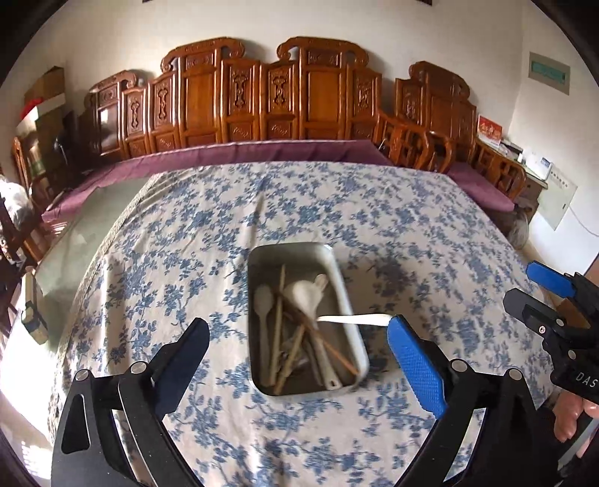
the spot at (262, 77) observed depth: 38.8 inches
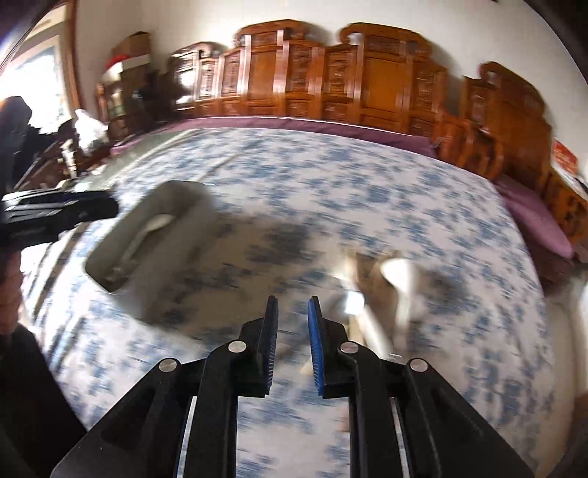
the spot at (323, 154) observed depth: 19.6 inches
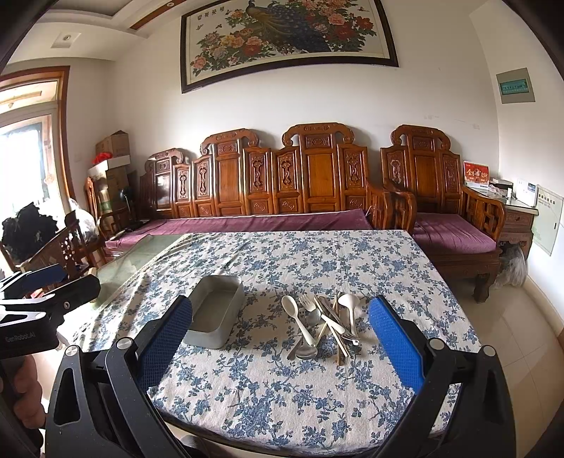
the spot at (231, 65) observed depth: 52.2 inches
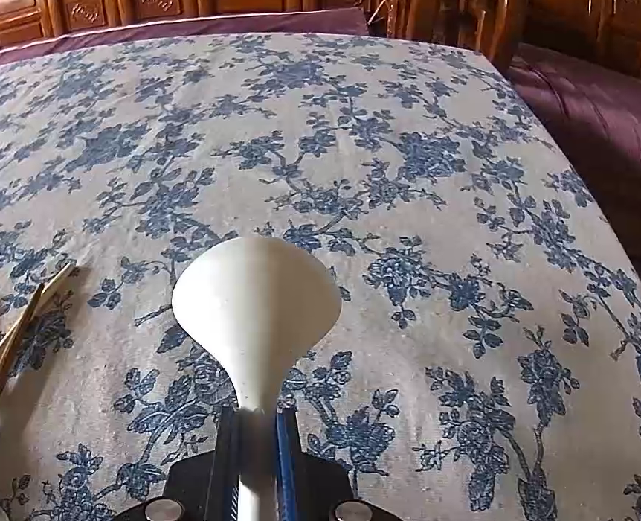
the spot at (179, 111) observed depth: 13.7 inches
